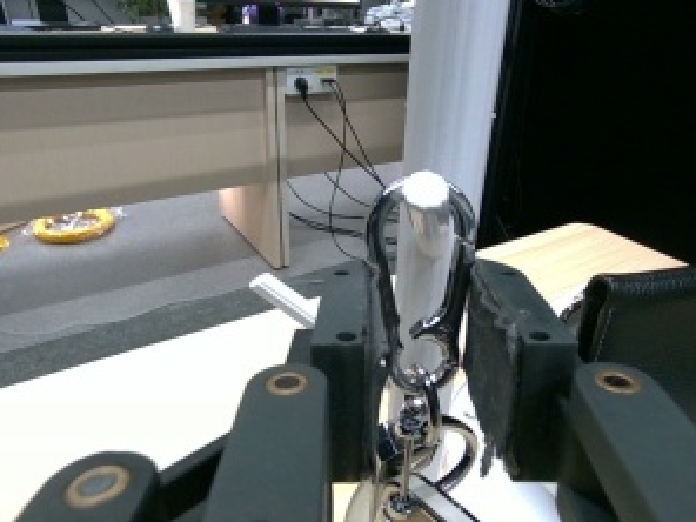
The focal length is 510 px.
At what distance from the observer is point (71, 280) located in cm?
196.8

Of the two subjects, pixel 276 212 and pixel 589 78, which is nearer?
pixel 589 78

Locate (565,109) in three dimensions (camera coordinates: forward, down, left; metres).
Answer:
(1.227, -0.374, -0.537)

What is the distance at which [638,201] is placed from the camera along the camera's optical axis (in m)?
1.115

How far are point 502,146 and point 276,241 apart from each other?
997 mm

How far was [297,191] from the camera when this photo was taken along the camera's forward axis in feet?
7.548

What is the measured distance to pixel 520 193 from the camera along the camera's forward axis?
55.28 inches

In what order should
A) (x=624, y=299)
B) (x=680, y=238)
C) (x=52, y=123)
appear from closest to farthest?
(x=624, y=299) < (x=680, y=238) < (x=52, y=123)

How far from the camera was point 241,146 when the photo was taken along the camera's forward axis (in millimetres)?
1653

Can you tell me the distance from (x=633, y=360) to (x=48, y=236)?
2.447 m

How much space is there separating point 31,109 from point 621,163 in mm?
1444

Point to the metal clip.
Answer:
(422,295)

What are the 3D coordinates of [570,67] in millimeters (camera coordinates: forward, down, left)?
(1187, -464, -532)

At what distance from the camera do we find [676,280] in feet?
0.705

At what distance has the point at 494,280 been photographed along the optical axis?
0.092m

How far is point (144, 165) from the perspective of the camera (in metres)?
1.536

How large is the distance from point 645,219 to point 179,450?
3.714 ft

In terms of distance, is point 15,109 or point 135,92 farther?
point 135,92
